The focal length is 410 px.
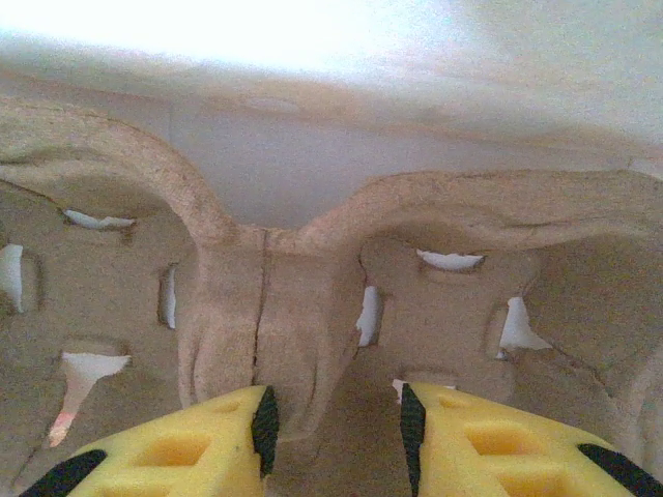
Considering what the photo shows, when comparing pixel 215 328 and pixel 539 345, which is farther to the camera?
pixel 539 345

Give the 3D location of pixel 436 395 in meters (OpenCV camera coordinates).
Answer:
(0.021, 0.030, 0.082)

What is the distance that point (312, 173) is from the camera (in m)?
0.12

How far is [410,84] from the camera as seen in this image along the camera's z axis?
11.7 cm

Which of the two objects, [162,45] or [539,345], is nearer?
[162,45]

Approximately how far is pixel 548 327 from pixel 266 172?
9.8 centimetres

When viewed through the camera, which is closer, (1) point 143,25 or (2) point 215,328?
(2) point 215,328

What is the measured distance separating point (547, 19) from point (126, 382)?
0.16 m

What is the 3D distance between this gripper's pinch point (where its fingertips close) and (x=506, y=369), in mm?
66

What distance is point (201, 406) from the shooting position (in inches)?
3.08

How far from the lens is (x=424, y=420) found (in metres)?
0.08

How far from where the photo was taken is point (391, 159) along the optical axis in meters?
0.12

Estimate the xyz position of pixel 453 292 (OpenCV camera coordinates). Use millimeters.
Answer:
(36, 13, 123)

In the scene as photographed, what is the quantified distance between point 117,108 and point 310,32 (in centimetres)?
5.9

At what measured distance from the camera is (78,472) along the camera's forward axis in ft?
0.19

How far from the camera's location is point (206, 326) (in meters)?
0.08

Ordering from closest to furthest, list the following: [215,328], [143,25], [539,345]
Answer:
[215,328] < [143,25] < [539,345]

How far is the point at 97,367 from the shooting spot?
0.12 metres

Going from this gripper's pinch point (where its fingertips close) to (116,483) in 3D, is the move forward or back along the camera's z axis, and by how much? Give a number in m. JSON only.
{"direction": "back", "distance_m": 0.037}

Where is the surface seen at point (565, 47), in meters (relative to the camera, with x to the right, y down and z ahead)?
(0.067, -0.058, 0.116)

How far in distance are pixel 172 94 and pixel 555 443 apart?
0.398 feet

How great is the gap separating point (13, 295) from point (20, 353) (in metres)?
0.02

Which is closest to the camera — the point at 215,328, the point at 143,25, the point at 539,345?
the point at 215,328

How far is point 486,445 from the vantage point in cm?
7.2

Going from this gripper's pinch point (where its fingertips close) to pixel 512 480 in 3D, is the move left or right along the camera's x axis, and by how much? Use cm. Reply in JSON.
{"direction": "right", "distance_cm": 2.5}

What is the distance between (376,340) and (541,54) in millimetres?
97

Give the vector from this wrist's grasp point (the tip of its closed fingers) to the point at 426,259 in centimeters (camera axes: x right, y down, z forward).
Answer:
(2.6, -3.2, 2.7)
